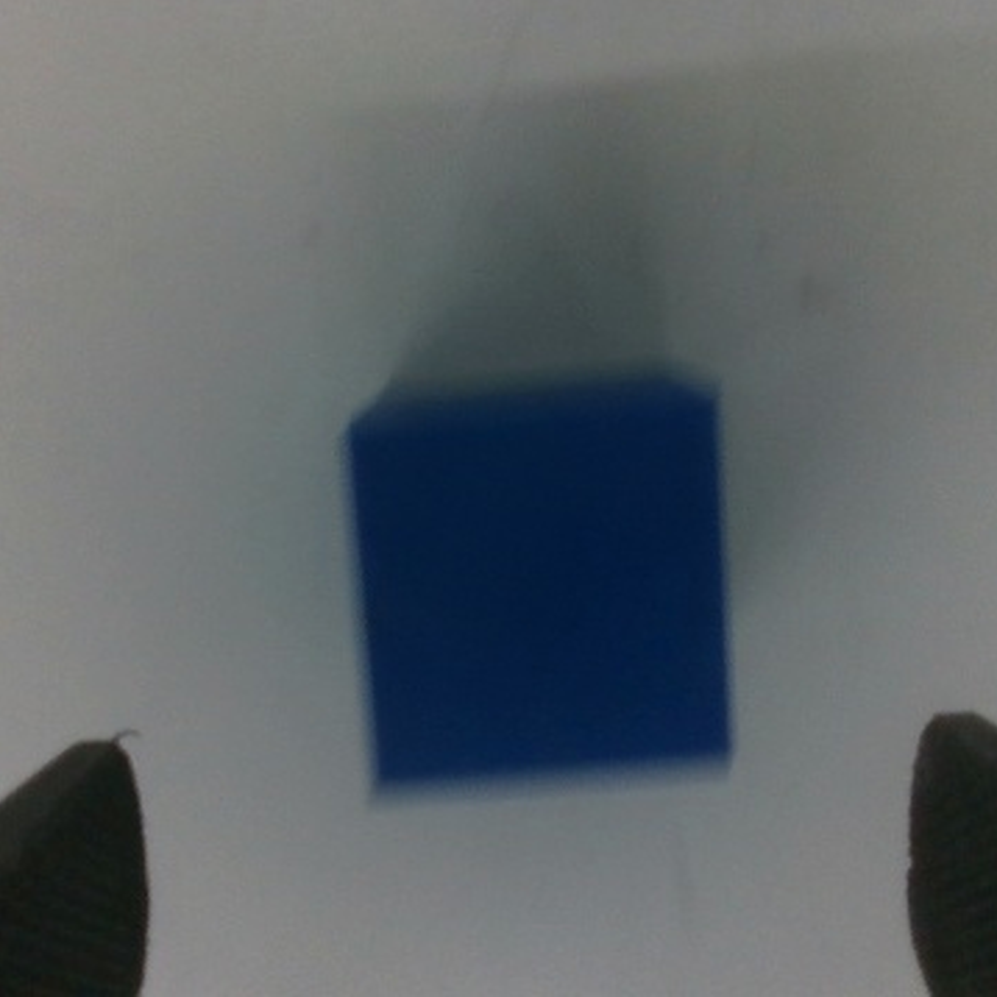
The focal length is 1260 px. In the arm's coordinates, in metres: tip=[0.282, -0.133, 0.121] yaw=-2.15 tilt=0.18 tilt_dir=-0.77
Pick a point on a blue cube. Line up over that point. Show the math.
Blue cube: pixel (533, 494)
Where the gripper would land: (502, 644)
Offset right in the picture: about 0.004 m
Offset up in the picture: about 0.021 m
Picture right, in the arm's axes = (cos(yaw), sin(yaw)) = (cos(-2.15), sin(-2.15)) = (-0.547, -0.837)
Picture up, in the arm's axes = (-sin(yaw), cos(yaw)) = (0.837, -0.547)
Move = offset right * picture right + offset up * picture up = 0.004 * (-0.547, -0.837) + 0.021 * (0.837, -0.547) = (0.015, -0.015) m
New position = tip + move = (0.282, -0.133) + (0.015, -0.015) = (0.297, -0.148) m
Distance to move = sqrt(0.015^2 + (-0.015)^2) = 0.021 m
Lined up before moving (within 0.02 m)? 0.021 >= 0.02, so no
